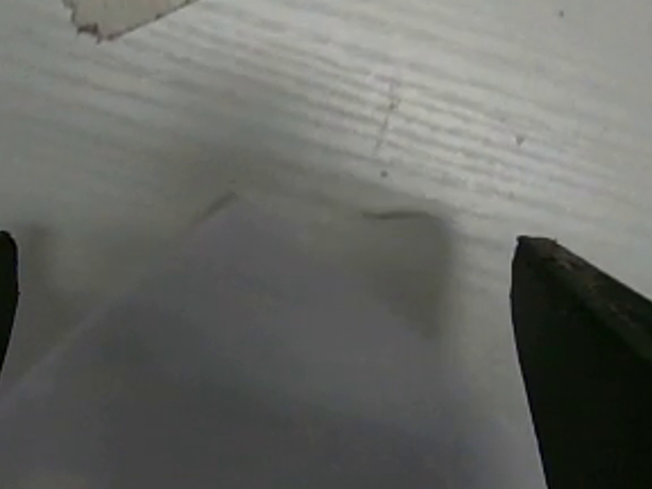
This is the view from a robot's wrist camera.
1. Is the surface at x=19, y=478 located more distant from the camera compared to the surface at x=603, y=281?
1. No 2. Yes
2. Yes
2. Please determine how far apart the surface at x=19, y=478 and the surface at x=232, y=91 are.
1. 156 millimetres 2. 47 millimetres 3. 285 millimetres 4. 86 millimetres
4. 86 millimetres
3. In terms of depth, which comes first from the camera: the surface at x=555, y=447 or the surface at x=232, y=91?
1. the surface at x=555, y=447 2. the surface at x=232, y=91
1. the surface at x=555, y=447
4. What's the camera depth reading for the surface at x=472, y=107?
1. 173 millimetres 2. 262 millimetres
1. 173 millimetres
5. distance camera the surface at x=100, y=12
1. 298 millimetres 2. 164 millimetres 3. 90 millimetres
2. 164 millimetres
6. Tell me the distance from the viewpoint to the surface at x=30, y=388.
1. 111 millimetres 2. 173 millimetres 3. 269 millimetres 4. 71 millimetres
2. 173 millimetres
